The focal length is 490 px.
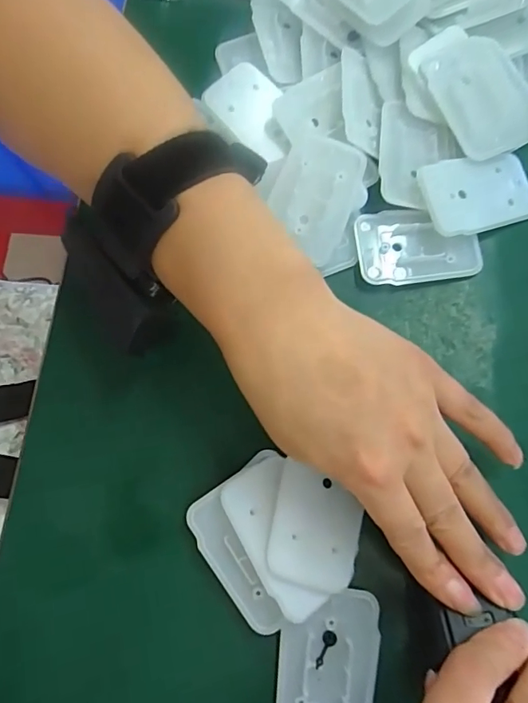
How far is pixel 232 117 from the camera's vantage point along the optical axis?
28.4 cm

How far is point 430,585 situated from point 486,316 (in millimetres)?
143

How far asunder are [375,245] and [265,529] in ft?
0.539

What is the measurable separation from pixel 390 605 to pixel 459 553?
2.28 inches

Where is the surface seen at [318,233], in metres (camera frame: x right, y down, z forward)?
(0.030, -0.064, 0.268)

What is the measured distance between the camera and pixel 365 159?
10.80 inches

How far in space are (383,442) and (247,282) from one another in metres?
0.079

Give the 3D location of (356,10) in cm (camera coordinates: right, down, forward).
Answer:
(5.5, -20.4, 29.4)

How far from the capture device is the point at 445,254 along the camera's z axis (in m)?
0.273

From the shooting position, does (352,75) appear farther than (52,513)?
Yes

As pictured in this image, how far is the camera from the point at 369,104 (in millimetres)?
288

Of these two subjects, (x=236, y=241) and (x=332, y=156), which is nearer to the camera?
(x=236, y=241)

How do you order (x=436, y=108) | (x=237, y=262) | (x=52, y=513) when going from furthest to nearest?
(x=436, y=108)
(x=52, y=513)
(x=237, y=262)

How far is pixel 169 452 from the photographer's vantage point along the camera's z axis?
25.8cm

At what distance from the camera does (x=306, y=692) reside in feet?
0.748

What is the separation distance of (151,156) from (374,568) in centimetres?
22.2

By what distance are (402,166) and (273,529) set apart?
0.208 m

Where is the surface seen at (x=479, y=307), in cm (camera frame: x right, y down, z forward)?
(11.9, -2.5, 27.2)

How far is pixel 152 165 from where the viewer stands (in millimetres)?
190

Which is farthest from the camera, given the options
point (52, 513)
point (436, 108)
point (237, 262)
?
point (436, 108)

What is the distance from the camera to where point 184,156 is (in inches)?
7.61

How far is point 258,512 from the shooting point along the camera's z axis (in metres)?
0.234
